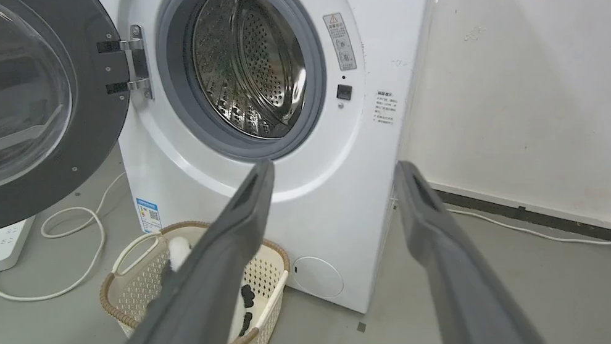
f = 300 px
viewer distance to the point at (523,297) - 0.690 meters
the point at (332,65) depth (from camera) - 0.440 meters
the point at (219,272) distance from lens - 0.074 meters
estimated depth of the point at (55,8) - 0.450 meters
